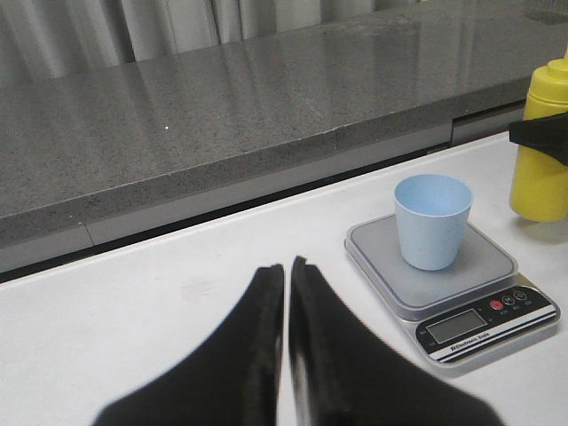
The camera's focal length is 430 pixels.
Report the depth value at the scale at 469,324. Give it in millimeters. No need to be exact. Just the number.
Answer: 422
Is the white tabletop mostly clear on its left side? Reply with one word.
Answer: Yes
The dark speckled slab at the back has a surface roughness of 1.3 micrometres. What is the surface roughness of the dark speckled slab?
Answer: 1.3 micrometres
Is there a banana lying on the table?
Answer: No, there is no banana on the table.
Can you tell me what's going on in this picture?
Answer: A light blue cup sits on a grey electronic scale on a white table, with a yellow bottle-like container at the right edge and a dark speckled surface behind.
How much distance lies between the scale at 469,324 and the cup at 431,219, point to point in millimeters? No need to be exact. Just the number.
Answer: 109
